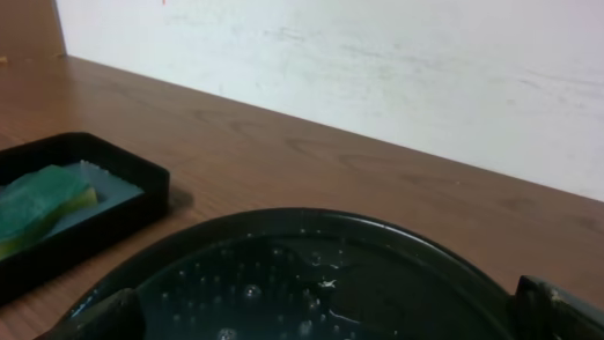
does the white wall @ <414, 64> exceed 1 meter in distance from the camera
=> no
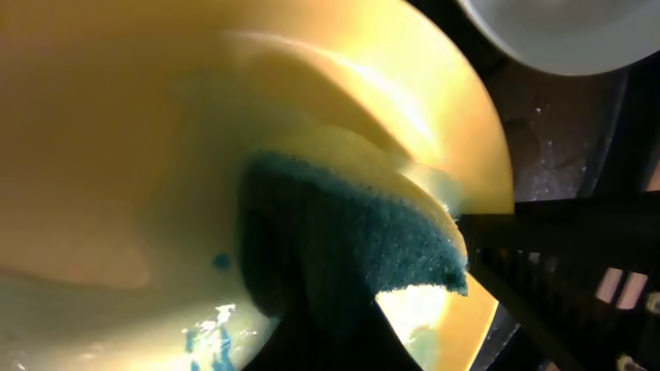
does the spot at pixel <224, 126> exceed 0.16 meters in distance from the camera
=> no
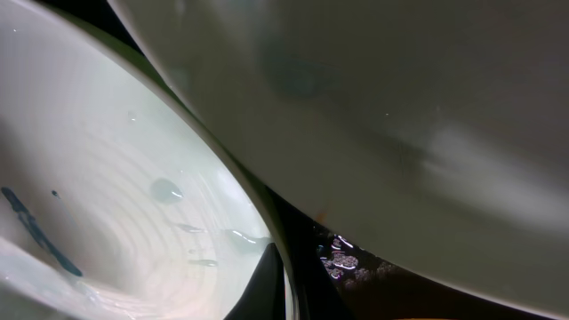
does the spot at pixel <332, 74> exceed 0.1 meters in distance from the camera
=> no
